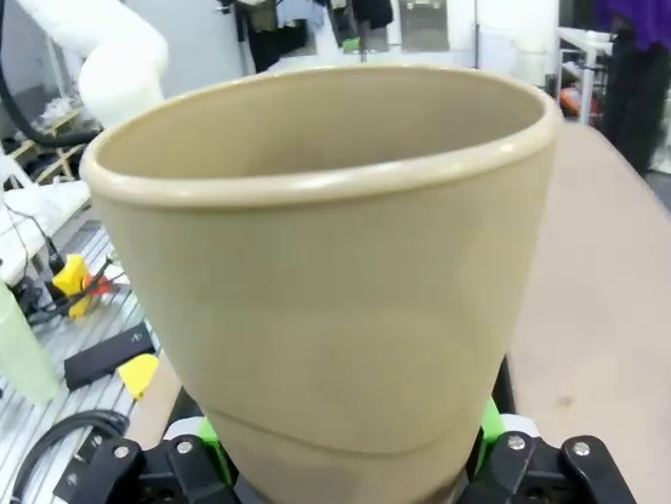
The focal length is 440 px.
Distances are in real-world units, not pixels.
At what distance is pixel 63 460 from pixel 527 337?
22.19 inches

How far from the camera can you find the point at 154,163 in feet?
0.30

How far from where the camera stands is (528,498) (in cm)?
8.6

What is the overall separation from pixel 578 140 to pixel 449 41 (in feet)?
11.07

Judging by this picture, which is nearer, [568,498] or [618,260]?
[568,498]

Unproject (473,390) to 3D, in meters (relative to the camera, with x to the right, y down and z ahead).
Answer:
(0.026, 0.026, 0.079)

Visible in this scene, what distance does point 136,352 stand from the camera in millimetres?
576

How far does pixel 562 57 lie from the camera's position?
273.1 cm

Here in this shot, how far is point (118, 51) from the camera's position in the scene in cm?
50.2

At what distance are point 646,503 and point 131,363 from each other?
23.71 inches

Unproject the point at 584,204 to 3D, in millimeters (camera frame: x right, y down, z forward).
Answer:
(325, -63, 512)

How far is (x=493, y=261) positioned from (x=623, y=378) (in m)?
0.34

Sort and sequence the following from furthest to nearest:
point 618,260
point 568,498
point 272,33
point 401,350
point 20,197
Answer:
point 272,33
point 20,197
point 618,260
point 568,498
point 401,350

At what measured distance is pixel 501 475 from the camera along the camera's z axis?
0.08 m

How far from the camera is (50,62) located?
2563 mm

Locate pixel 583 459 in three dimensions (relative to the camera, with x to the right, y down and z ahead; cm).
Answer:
(5.8, 4.9, 8.4)

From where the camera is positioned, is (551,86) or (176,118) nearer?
(176,118)

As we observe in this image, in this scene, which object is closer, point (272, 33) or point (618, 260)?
point (618, 260)

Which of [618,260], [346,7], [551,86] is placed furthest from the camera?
[551,86]

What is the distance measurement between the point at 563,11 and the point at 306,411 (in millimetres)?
4387

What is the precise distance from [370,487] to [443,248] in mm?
60

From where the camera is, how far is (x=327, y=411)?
0.226ft

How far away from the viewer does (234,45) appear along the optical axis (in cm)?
367.0
